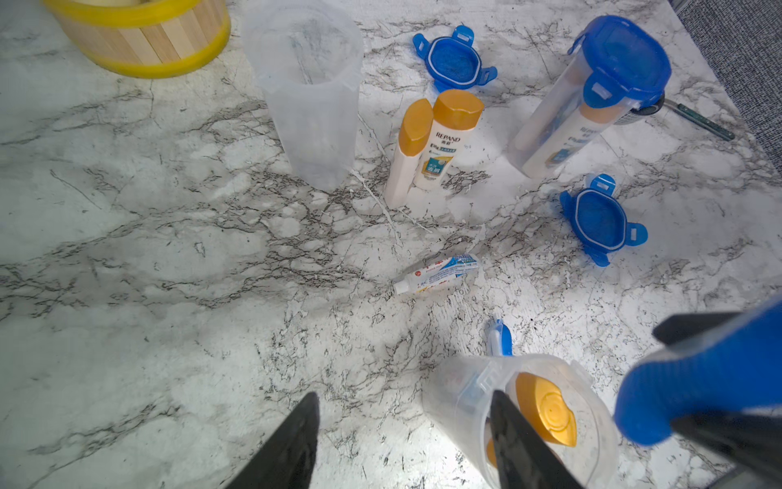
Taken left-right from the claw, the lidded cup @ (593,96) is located 17.4 centimetres right.
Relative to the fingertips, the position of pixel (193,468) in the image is lower.
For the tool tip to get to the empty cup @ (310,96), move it 6.0 centimetres left, 9.1 centimetres up and 14.6 centimetres forward.
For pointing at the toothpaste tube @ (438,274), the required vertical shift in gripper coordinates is down.
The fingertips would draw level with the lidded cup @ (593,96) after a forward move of 21.4 centimetres.
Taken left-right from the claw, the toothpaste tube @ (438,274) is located 4.1 centimetres right.
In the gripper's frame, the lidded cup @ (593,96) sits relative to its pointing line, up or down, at 9.1 centimetres up.
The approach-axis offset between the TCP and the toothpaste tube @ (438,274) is 18.2 centimetres.
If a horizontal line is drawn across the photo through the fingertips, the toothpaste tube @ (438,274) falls above it.
